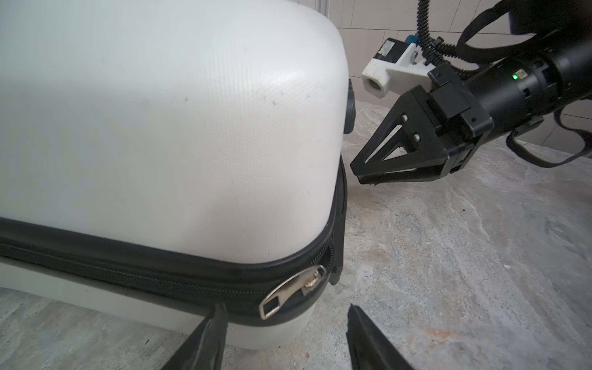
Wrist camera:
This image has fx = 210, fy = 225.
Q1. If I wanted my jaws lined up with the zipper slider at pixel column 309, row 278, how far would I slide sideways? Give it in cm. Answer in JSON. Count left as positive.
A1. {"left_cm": -1.3}

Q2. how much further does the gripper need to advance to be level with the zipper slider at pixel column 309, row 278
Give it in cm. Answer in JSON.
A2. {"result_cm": 1.8}

